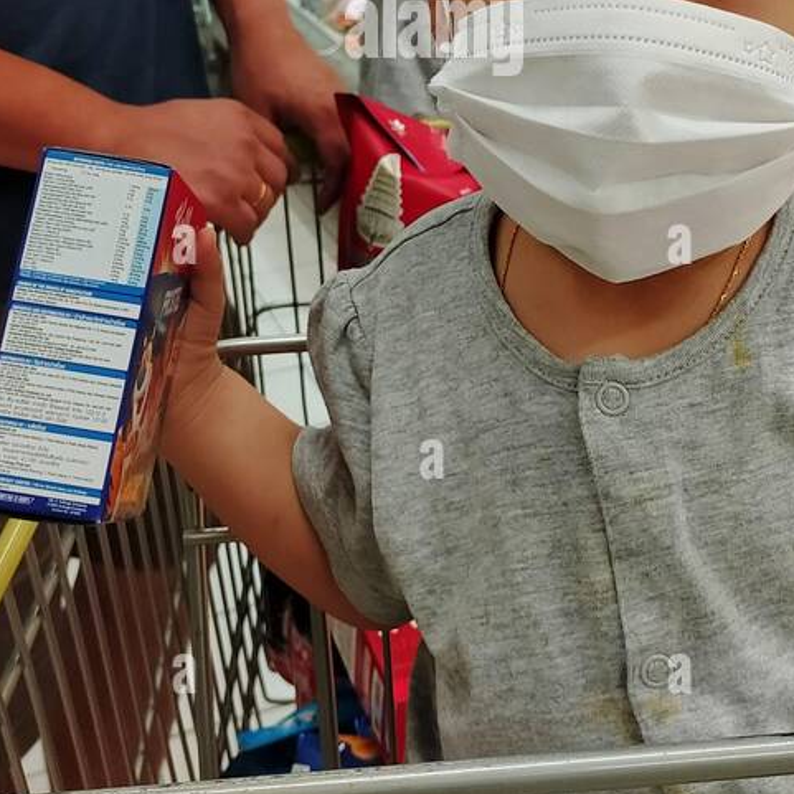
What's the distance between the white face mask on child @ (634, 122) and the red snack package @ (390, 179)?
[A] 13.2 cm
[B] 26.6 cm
B
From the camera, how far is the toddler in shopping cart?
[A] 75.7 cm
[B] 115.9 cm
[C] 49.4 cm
A
